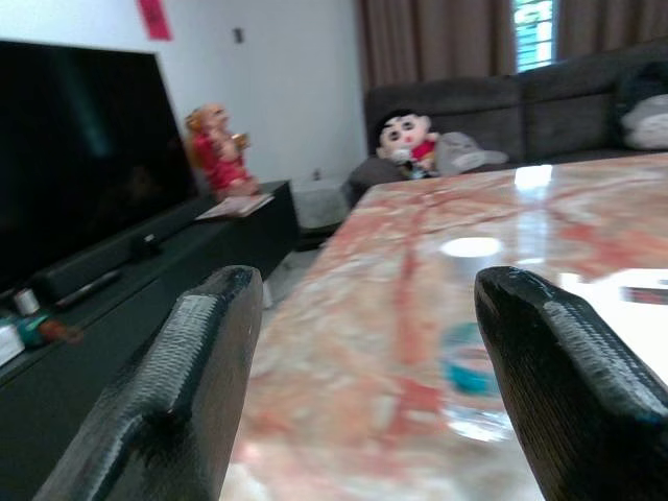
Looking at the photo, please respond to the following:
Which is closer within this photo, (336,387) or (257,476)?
(257,476)

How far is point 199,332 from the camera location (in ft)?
0.21

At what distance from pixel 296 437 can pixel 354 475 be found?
0.06 meters

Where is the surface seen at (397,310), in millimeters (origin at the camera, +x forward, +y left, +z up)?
(464, -67, -70)

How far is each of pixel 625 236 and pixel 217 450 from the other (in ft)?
1.96

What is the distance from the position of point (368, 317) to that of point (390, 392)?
12.4 cm

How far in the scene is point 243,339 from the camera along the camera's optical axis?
8.5 centimetres

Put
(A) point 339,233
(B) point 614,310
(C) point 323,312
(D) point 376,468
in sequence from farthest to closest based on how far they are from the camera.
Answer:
1. (A) point 339,233
2. (C) point 323,312
3. (B) point 614,310
4. (D) point 376,468

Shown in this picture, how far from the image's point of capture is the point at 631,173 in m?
0.78

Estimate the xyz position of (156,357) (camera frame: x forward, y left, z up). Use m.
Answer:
(0.061, 0.026, -0.016)

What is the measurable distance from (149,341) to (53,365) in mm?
1005

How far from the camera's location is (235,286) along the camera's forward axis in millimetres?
82

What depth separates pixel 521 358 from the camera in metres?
0.08

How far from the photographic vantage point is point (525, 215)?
2.153 ft

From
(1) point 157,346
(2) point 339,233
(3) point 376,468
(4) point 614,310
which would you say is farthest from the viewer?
(2) point 339,233

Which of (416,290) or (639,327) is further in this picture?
(416,290)

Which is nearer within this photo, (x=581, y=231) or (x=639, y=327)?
(x=639, y=327)

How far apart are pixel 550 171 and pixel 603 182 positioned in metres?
0.13

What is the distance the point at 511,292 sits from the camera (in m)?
0.08

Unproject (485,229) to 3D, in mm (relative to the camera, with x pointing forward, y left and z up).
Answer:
(633, -223, 26)

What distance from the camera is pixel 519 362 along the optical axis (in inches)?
3.10

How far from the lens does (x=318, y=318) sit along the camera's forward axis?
1.561 feet

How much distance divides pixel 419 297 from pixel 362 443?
21.0 centimetres
